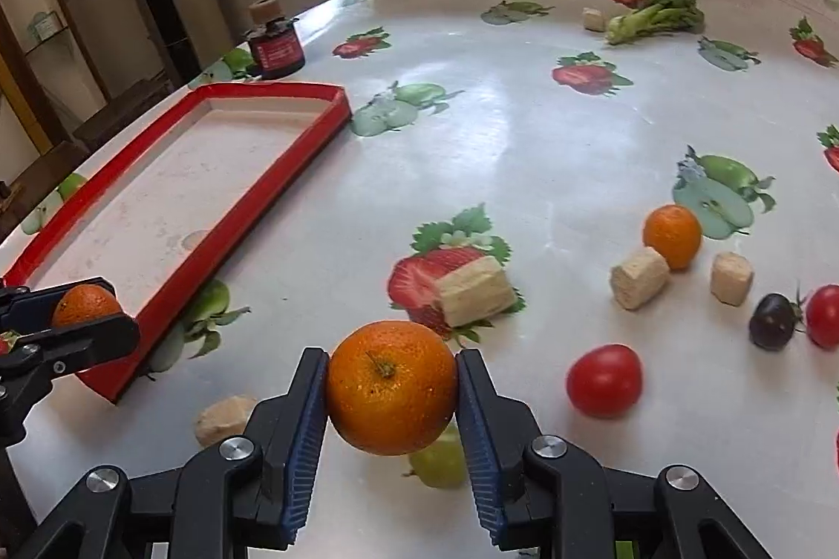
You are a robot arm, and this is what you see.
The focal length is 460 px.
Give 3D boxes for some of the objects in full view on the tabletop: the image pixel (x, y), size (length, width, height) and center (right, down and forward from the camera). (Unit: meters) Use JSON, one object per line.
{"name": "red tomato", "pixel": [606, 381], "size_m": [0.030, 0.025, 0.026], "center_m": [0.079, 0.048, 0.184]}
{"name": "beige food chunk", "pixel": [732, 275], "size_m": [0.023, 0.022, 0.019], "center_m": [0.166, 0.005, 0.206]}
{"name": "beige food chunk", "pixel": [634, 281], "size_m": [0.029, 0.021, 0.024], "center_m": [0.112, 0.004, 0.214]}
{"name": "beige food chunk", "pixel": [480, 288], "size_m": [0.035, 0.022, 0.025], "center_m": [0.027, 0.009, 0.225]}

